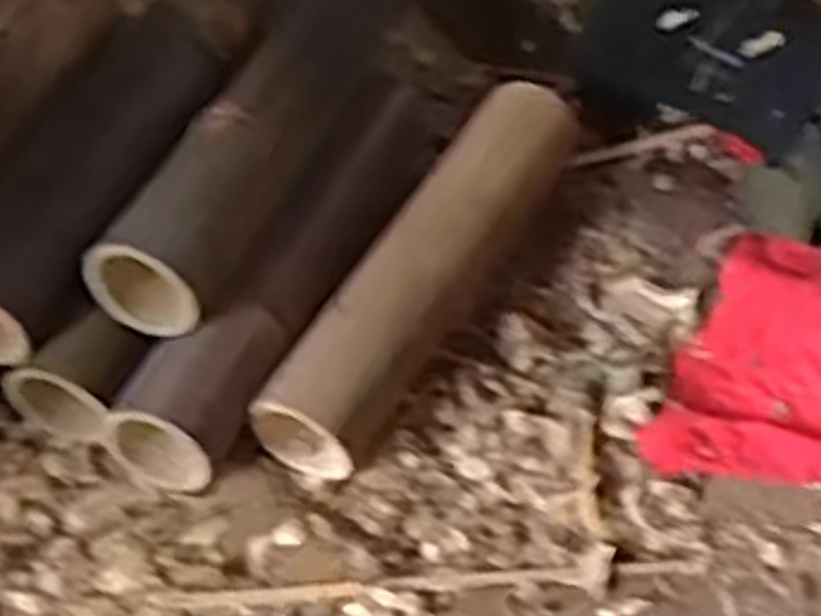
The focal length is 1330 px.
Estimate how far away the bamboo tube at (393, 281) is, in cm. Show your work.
Edges: (563, 98), (280, 464)
Physical span ~ 24.5 cm
Apparent span = sqrt((563 - 280)**2 + (464 - 98)**2) = 463 px
Distance from the camera = focal length * physical span / apparent span = 1330 * 24.5 / 463 = 70.4 cm
